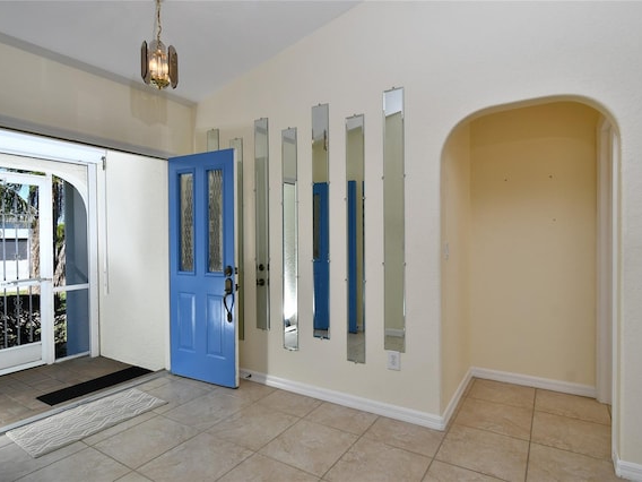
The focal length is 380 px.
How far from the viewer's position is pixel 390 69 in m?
2.71

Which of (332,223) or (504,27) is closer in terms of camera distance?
(504,27)

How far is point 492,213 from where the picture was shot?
135 inches

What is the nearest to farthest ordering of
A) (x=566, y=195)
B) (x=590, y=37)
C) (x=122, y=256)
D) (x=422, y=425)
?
(x=590, y=37) < (x=422, y=425) < (x=566, y=195) < (x=122, y=256)

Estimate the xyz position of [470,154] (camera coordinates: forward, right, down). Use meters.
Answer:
(3.53, 1.42, -0.82)

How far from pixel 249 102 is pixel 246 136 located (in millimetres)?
302

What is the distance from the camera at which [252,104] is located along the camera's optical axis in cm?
341

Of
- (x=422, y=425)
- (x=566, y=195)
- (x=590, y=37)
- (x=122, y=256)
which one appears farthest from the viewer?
(x=122, y=256)

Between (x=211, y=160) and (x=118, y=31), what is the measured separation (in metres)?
1.12

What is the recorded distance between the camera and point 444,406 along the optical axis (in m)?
2.66

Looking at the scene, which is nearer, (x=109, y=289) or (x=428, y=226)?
(x=428, y=226)

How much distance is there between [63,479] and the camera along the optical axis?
7.07 feet

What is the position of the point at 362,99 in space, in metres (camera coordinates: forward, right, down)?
(2.82, 0.31, -1.07)

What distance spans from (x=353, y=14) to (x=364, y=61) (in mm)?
383

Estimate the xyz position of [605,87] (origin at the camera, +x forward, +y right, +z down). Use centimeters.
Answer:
(207, 160, -86)

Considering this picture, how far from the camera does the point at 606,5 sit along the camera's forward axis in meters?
2.06

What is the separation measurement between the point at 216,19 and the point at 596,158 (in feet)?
10.3

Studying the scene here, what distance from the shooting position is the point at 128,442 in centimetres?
251

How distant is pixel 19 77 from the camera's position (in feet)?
8.38

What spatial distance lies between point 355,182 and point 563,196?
1.81 metres

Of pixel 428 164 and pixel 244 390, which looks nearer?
pixel 428 164

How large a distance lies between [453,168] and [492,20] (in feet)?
3.25

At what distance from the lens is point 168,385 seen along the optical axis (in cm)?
344
